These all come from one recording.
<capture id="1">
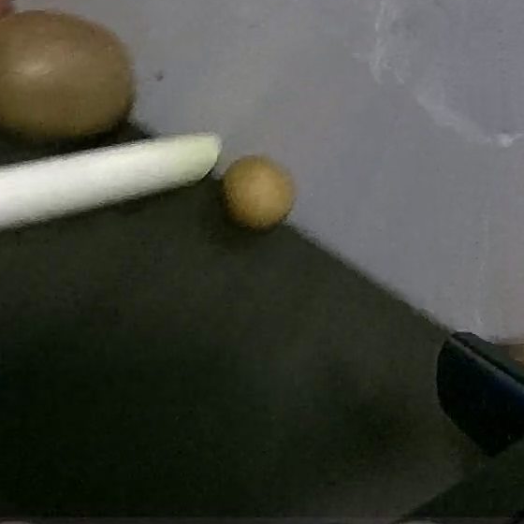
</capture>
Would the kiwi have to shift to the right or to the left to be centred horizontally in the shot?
Right.

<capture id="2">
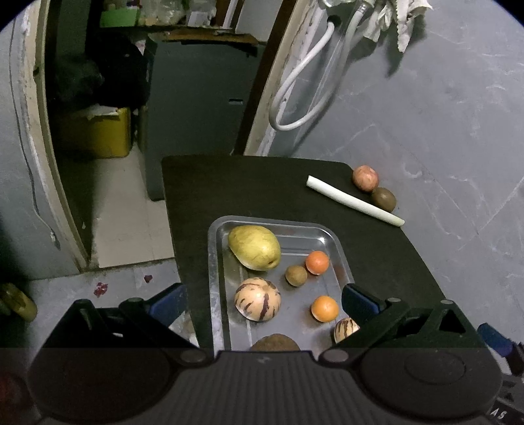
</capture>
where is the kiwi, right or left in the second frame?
Right.

